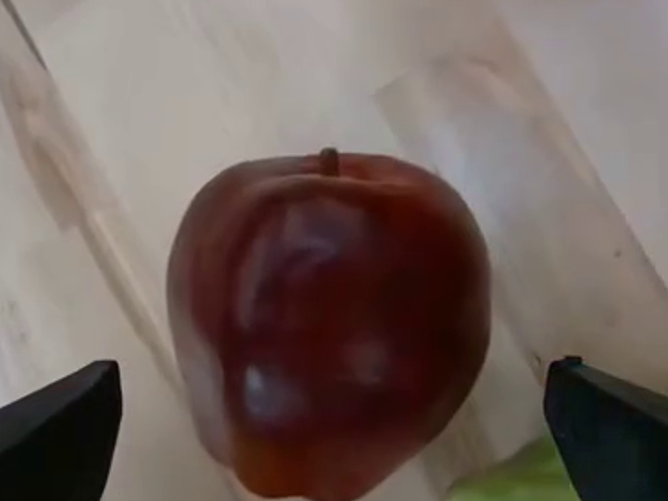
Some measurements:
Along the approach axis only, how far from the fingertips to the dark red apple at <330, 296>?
~0.7 cm
